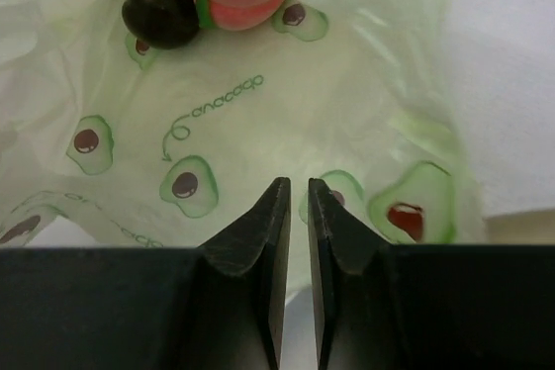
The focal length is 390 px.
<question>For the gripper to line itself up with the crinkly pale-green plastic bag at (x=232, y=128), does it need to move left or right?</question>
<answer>left</answer>
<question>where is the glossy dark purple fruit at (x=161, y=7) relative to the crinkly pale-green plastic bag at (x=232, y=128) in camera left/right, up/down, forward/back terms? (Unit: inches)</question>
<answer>2.4 to the left, 4.0 up, 0.3 forward</answer>
